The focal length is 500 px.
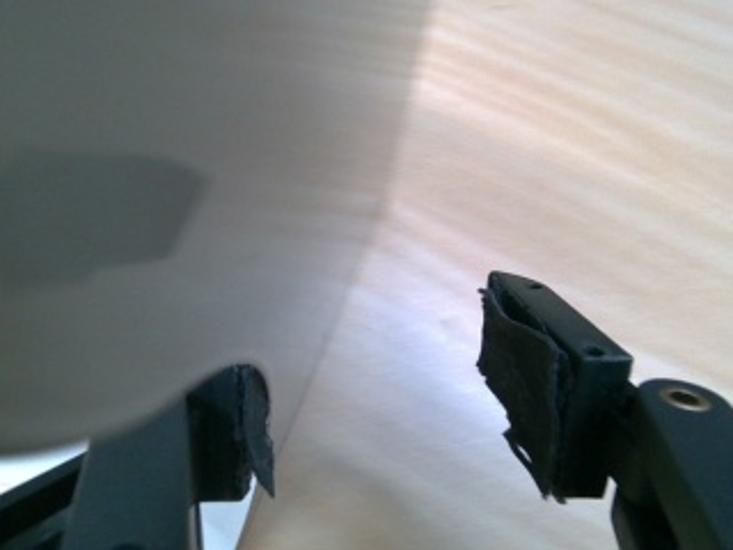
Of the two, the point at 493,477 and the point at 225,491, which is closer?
the point at 225,491

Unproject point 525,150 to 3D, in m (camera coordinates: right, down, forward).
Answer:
(0.068, -0.054, 0.218)

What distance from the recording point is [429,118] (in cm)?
22.2

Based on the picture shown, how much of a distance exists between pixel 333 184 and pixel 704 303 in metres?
0.143

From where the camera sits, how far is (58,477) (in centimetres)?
6.0

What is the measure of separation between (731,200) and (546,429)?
0.194 m

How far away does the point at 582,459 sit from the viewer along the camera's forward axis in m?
0.076

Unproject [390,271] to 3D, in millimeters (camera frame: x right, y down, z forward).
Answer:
(8, -1, 177)

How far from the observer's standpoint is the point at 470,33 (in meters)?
0.262

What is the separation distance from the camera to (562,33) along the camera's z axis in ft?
0.888

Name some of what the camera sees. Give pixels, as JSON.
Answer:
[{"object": "plate", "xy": [106, 207]}]

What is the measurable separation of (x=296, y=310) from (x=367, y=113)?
0.337 feet

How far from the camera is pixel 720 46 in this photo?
0.917 ft

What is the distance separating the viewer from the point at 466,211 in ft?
0.641

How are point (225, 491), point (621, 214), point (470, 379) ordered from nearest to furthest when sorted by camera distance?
1. point (225, 491)
2. point (470, 379)
3. point (621, 214)

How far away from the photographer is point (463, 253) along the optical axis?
0.606 feet

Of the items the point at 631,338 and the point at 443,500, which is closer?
the point at 443,500

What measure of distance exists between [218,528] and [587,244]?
0.159m
